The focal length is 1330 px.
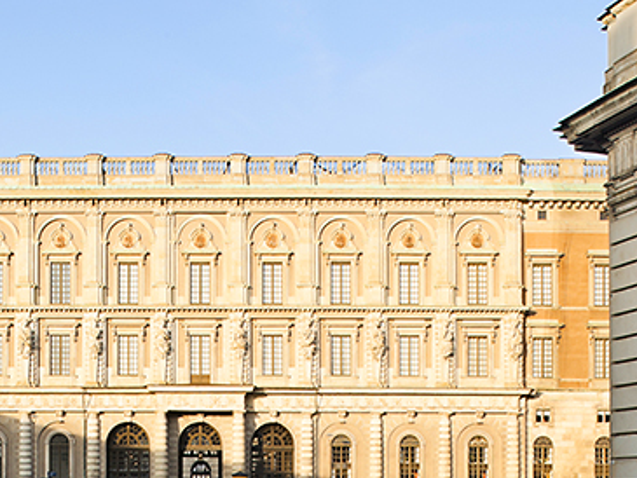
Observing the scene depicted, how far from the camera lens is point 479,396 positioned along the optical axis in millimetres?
70742

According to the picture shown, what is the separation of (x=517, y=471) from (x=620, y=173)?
4656 centimetres

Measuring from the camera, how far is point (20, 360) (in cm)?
6922

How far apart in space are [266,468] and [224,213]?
1366cm

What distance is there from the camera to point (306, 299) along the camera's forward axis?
231 ft

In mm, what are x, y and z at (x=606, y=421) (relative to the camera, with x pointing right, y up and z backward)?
(15060, -9572, -71766)

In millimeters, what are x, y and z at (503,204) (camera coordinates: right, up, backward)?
(9743, 1813, -71588)

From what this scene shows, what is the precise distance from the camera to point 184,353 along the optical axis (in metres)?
70.0

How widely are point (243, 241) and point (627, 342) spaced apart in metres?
46.3

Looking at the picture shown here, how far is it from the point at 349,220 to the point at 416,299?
17.8ft

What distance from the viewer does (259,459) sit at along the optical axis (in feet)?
231

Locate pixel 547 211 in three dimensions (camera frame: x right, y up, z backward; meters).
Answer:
(12.13, 1.46, -72.30)

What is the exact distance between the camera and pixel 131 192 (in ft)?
230

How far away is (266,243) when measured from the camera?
7097 centimetres

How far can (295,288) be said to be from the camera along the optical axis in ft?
232

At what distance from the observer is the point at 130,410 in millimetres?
69438

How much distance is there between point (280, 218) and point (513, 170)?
41.9ft

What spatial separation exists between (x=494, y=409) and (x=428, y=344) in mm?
4757
